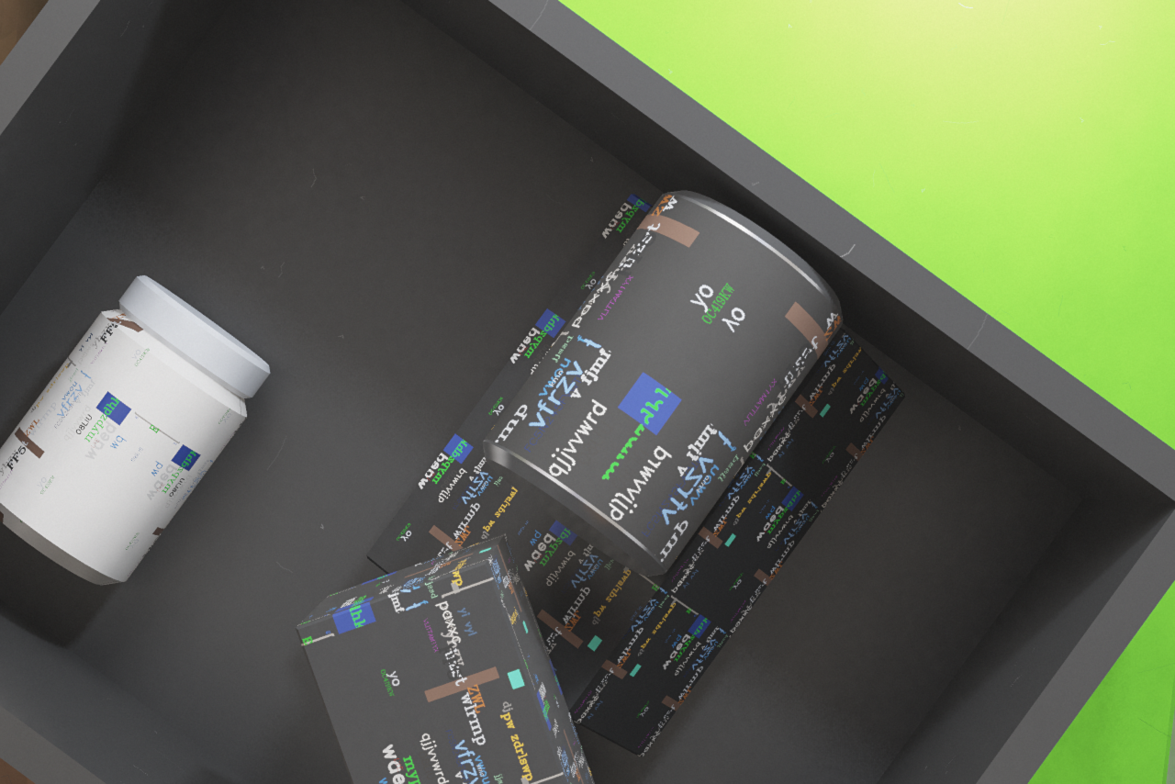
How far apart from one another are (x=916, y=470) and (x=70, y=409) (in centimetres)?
31.7

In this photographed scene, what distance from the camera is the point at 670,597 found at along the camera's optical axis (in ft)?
3.073

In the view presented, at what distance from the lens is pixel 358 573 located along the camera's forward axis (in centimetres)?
103.7

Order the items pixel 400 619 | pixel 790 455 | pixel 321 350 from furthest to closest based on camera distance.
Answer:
1. pixel 321 350
2. pixel 790 455
3. pixel 400 619

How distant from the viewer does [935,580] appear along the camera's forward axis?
1037mm

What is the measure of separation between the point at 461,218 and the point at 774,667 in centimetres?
20.8

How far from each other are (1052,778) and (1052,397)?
0.730ft

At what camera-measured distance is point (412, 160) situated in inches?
41.01

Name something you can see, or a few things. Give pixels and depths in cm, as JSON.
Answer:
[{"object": "can", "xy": [665, 380], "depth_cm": 86.8}]

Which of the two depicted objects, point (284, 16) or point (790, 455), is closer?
point (790, 455)

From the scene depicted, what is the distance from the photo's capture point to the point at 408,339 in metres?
1.040

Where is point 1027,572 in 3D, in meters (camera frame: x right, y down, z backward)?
(0.167, 0.068, -1.037)

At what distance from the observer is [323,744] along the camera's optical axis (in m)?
1.035

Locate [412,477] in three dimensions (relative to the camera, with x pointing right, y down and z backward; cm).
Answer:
(-6.6, 3.3, -103.8)

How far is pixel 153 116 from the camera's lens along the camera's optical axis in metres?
1.042

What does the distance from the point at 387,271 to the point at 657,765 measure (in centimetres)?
21.4

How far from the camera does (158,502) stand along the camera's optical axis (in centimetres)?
98.7

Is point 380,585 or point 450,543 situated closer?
point 380,585
